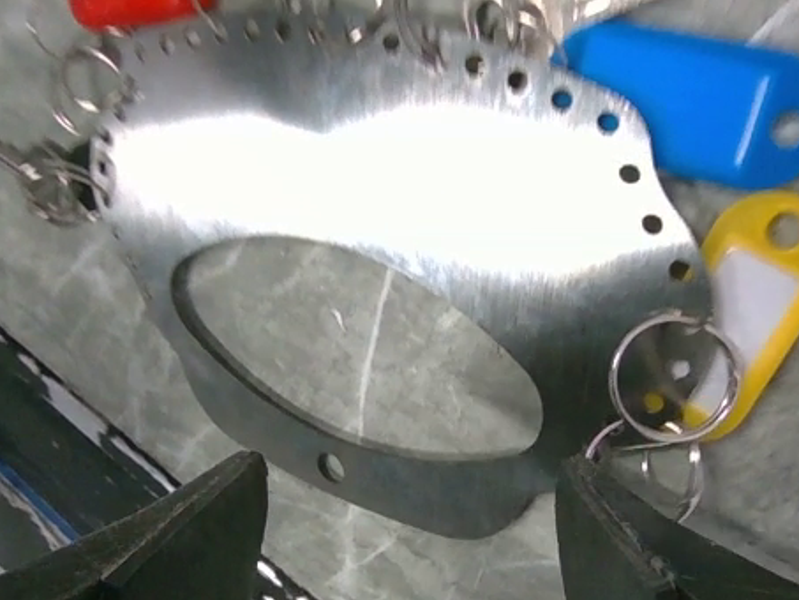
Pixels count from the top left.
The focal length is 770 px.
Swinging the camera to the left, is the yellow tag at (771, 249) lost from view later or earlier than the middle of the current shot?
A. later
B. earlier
B
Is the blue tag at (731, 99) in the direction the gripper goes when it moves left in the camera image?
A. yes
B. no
B
